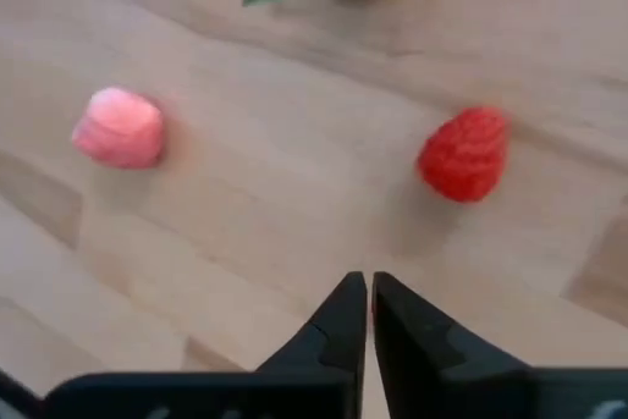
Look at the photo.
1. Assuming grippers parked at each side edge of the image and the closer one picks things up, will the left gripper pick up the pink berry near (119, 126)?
Yes.
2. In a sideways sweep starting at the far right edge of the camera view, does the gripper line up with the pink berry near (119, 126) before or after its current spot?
After.
